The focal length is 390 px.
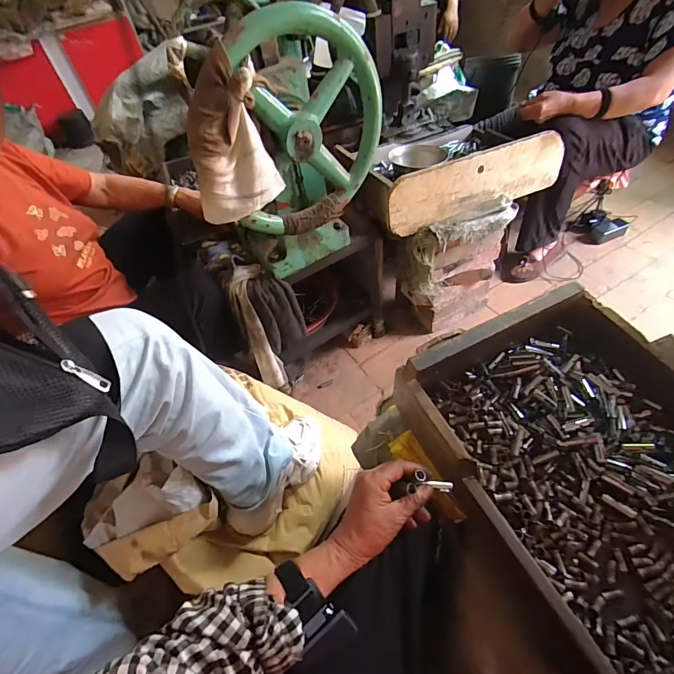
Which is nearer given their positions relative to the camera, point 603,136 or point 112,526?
point 112,526

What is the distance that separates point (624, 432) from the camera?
1.690 ft

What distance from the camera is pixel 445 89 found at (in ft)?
4.700

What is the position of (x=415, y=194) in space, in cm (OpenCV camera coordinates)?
(18.2, -33.1, 90.4)

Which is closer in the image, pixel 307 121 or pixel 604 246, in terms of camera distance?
pixel 307 121

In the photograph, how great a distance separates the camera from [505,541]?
0.450 meters

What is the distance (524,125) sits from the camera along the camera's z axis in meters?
1.102

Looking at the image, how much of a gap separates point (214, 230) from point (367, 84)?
20.73 inches

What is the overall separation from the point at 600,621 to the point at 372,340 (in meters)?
0.868

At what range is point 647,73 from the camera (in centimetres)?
102.1

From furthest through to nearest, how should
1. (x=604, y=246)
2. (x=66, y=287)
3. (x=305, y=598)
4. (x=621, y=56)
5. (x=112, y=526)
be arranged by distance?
(x=604, y=246), (x=621, y=56), (x=66, y=287), (x=112, y=526), (x=305, y=598)

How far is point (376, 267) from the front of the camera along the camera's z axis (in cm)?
110.2

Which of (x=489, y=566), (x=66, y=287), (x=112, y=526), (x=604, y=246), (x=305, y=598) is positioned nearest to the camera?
(x=305, y=598)

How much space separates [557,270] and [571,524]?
1122 millimetres

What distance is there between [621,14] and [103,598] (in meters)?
1.813

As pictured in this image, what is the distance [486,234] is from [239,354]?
0.727 m

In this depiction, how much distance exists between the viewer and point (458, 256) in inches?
41.46

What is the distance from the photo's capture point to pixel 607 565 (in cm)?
46.3

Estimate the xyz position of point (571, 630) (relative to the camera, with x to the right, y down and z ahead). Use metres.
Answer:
(0.236, 0.296, 0.393)

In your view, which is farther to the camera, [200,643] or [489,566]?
[489,566]

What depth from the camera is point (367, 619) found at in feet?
1.384

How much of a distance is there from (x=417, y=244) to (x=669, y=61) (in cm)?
78.6

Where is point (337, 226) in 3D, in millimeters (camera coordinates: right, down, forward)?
(1, -257, 904)
